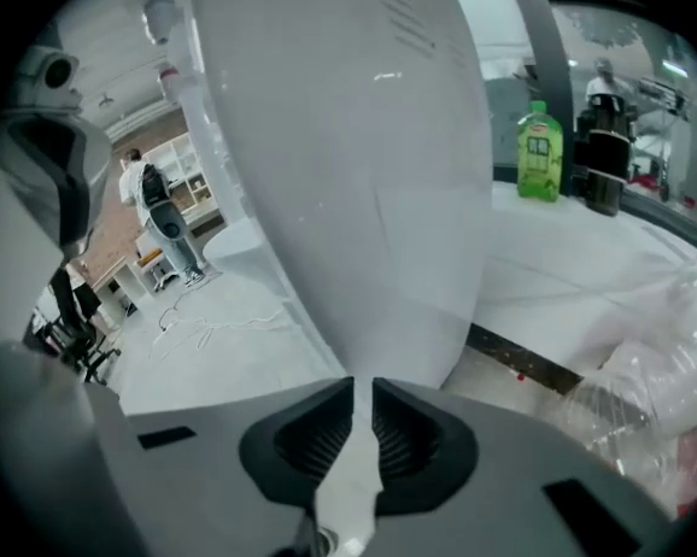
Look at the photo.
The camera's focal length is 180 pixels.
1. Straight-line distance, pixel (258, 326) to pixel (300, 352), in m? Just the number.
0.306
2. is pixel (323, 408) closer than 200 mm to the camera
yep
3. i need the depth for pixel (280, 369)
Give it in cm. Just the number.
55.3
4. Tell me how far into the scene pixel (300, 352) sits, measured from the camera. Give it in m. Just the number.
0.586
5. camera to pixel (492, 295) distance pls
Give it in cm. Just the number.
30.0
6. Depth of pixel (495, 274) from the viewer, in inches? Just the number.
10.8
